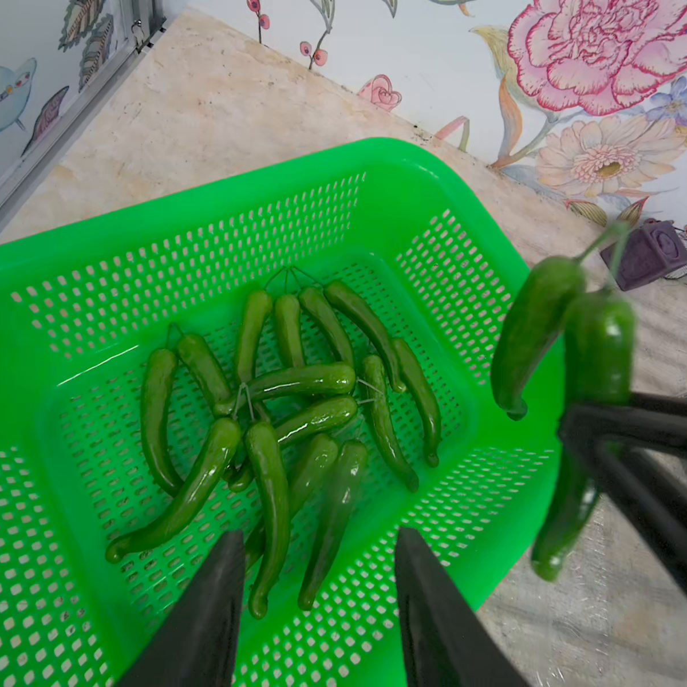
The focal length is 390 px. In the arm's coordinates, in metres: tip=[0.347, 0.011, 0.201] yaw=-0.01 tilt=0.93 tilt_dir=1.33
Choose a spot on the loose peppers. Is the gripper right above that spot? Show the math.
Loose peppers: pixel (306, 380)
Spot straight below the gripper: (240, 534)
Error right in the image ≈ 0.034 m
Error up in the image ≈ 0.093 m
Image right, in the arm's axes = (cos(yaw), sin(yaw)) = (cos(-0.01), sin(-0.01)) = (1.000, -0.010)
Image up, in the arm's axes = (-sin(yaw), cos(yaw)) = (0.010, 1.000)
Move = error right * image right + error up * image up = 0.034 * (1.000, -0.010) + 0.093 * (0.010, 1.000) = (0.035, 0.093) m
Target = tip + move = (0.347, 0.011) + (0.035, 0.093) = (0.382, 0.104) m
Distance to move = sqrt(0.035^2 + 0.093^2) = 0.099 m
Lined up (within 0.02 m)? 0.099 >= 0.02, so no
